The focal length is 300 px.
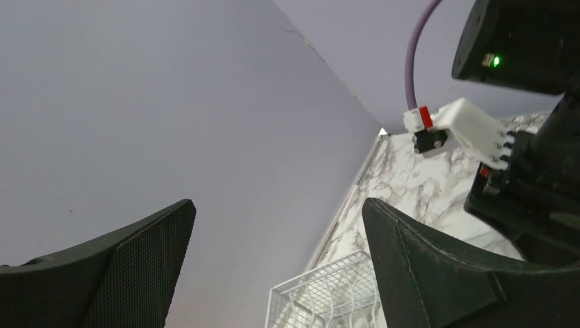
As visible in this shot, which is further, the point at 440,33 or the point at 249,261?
the point at 249,261

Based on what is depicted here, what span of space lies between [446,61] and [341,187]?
39.7 centimetres

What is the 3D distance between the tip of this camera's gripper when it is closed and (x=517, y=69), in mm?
152

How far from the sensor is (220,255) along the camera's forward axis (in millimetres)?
642

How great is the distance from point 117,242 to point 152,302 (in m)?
0.029

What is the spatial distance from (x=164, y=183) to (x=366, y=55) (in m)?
0.548

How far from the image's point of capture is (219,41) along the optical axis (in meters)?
0.652

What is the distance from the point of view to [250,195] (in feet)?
2.242

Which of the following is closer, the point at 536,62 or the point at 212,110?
the point at 536,62

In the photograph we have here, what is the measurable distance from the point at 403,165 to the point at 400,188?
0.075 metres

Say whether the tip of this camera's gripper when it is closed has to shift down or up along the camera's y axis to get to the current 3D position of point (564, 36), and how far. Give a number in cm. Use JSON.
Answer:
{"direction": "up", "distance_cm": 8.6}

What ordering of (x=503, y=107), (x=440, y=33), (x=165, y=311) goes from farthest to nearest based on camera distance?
1. (x=503, y=107)
2. (x=440, y=33)
3. (x=165, y=311)

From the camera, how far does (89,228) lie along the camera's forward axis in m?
0.518

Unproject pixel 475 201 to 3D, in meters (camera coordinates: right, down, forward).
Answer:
(0.134, 0.025, 0.216)

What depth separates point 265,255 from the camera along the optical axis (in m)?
0.699

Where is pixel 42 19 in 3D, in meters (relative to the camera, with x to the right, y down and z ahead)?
(-0.416, -0.246, 0.487)

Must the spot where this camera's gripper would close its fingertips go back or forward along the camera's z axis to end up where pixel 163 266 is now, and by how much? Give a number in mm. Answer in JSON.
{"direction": "back", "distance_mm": 37}

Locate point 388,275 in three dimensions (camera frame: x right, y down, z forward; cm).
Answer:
(3.7, 4.2, 11.4)

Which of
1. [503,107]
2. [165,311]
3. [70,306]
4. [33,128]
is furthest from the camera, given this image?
[503,107]

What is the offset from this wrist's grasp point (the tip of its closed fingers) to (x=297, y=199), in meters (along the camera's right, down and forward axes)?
(0.018, 0.063, 0.601)

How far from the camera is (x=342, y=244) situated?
0.714m

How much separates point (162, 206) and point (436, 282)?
23.05 inches

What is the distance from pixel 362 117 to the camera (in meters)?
0.876

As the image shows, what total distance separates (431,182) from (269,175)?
0.364m

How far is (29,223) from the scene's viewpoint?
1.556 feet

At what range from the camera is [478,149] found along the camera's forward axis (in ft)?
0.752

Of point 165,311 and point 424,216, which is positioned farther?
point 424,216
